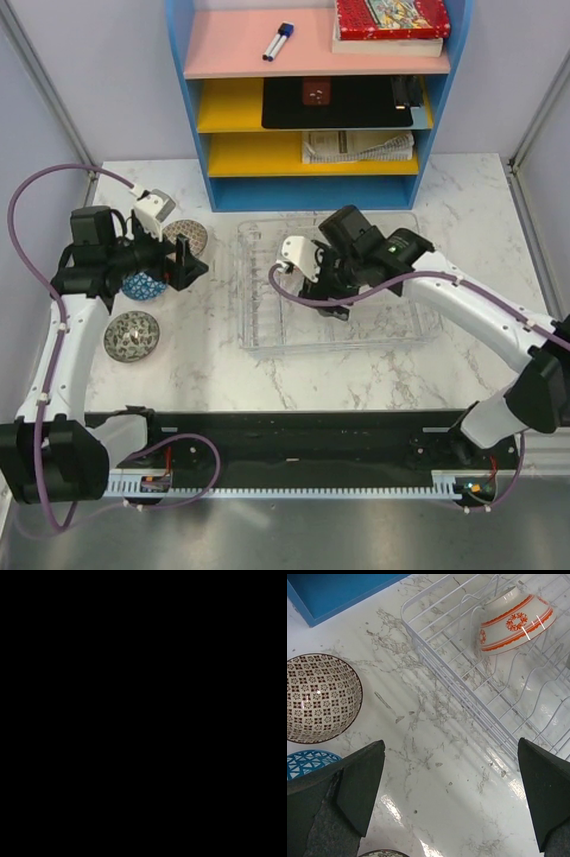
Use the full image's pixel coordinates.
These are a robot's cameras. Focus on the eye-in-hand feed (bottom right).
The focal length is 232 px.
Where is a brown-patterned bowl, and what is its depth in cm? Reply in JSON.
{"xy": [311, 697], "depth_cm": 32.8}
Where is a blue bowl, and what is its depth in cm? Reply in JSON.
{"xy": [293, 765], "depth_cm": 27.5}
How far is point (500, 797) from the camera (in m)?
0.358
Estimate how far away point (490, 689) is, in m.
0.393
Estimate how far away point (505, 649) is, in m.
0.302
